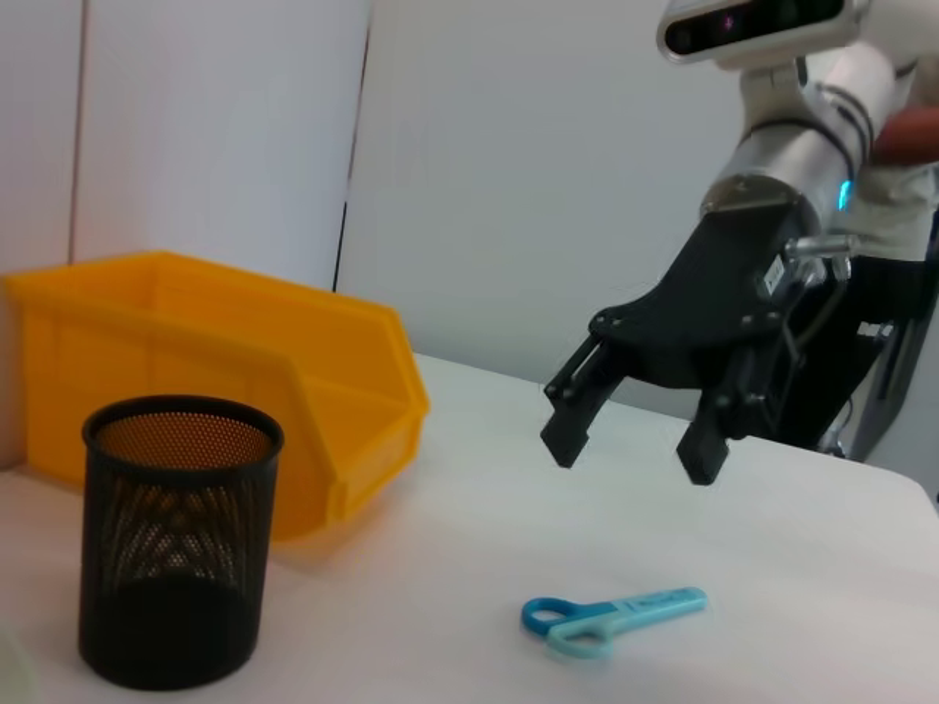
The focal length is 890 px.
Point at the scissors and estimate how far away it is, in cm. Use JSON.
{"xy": [609, 618], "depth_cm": 47.7}
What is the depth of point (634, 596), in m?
0.523
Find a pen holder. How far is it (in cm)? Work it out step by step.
Position in the image: (181, 558)
Endpoints: (83, 540), (269, 545)
Apparent span = √((269 - 83)² + (545 - 540)²) = 186 px
Real span ≈ 7.6 cm
Distance = focal length · real span / apparent span = 890 · 7.6 / 186 = 36.4 cm
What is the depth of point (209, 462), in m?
0.426
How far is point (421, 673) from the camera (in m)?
0.419
